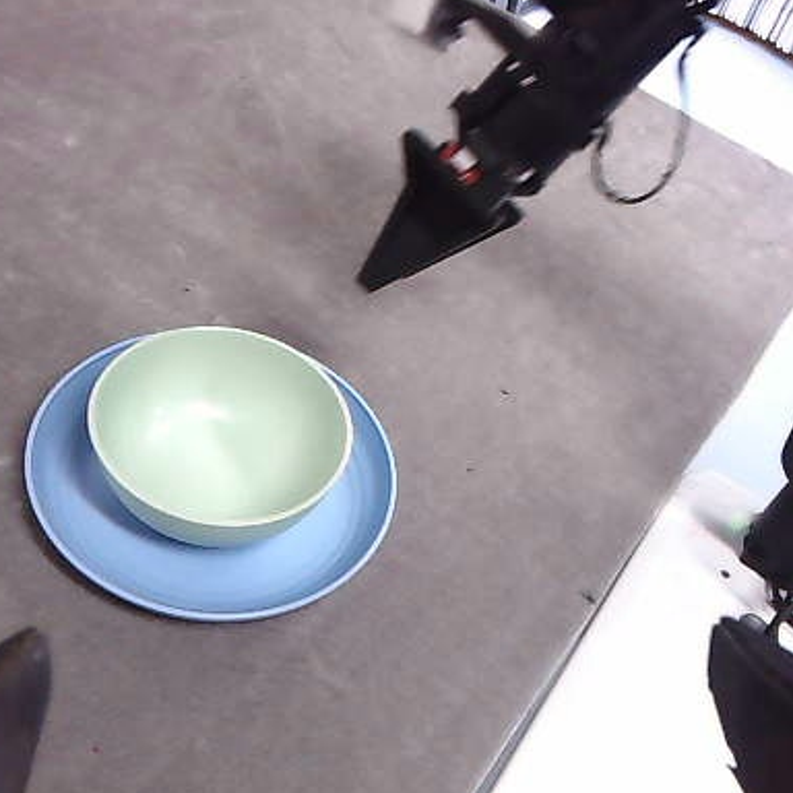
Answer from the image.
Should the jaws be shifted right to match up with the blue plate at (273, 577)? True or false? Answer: false
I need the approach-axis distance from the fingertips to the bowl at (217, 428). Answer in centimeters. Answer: 40.8 cm in the pointing direction.
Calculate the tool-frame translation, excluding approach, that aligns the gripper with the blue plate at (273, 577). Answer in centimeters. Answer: Move 5.9 cm left and 17.8 cm down.
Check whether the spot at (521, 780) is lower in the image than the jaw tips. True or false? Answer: True.
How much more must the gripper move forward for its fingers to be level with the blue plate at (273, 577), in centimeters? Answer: 33.0 cm from the fingertips.
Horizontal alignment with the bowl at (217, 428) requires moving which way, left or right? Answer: Should be left.
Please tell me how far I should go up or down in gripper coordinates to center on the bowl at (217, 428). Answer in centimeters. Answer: It's 12.3 cm down in the gripper's frame.
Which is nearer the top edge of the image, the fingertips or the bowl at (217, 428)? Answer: The bowl at (217, 428) is closer to the top edge than the fingertips.
